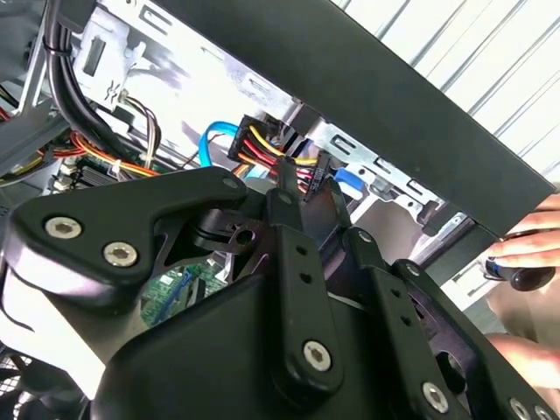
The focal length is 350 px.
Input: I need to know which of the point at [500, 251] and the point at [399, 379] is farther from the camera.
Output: the point at [500, 251]
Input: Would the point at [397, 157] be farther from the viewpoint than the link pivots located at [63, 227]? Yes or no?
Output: yes
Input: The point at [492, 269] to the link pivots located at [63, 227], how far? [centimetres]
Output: 45.8 centimeters
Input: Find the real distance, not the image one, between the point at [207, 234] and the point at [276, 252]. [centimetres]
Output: 3.0 centimeters
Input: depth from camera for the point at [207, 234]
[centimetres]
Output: 11.1 centimeters
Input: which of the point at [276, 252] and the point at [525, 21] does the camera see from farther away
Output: the point at [525, 21]
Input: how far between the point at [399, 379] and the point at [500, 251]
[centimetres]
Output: 37.1 centimeters
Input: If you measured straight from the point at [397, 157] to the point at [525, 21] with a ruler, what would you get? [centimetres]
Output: 24.2 centimeters
